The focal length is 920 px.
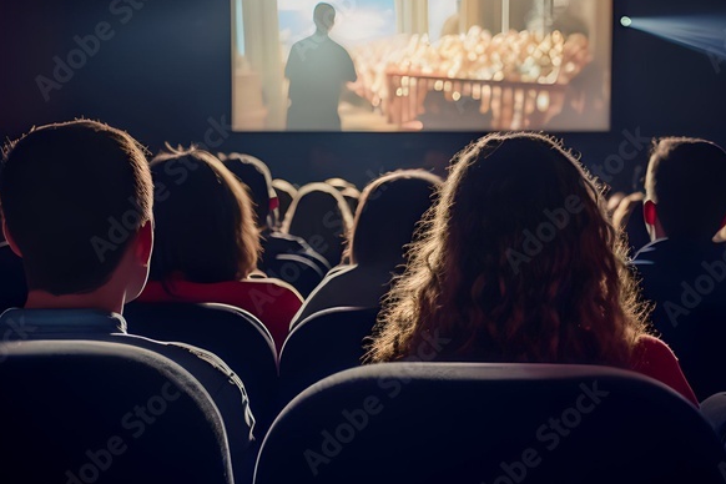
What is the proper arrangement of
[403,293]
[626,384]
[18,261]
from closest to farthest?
[626,384], [403,293], [18,261]

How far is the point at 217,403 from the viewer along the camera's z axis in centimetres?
137

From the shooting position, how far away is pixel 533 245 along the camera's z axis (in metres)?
1.40

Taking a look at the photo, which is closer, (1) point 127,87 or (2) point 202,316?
(2) point 202,316

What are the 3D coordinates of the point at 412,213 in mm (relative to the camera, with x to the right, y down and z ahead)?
(136, -77, 2520)

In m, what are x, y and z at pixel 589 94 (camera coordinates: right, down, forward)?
(2.30, -1.51, 9.24)

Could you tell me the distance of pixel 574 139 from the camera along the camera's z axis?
9374 mm

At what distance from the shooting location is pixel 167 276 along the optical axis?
8.21 feet

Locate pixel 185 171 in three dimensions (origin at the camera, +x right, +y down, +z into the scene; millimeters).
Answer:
(-469, -187, 2492)

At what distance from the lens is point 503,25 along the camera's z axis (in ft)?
29.5

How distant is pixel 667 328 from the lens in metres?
2.11

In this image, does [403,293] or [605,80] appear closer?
[403,293]

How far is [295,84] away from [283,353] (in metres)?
7.76

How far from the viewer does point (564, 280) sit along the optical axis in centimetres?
137

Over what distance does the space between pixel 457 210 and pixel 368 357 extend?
0.33 metres

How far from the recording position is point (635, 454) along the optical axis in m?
0.91

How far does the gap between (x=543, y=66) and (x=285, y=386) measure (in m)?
7.80

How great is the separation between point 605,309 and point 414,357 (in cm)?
30

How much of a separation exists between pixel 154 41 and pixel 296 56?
156 centimetres

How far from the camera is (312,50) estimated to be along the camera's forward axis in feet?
30.2

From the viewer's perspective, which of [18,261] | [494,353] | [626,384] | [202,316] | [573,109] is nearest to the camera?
[626,384]

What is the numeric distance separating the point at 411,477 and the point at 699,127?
9370mm

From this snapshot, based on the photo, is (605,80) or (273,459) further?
(605,80)
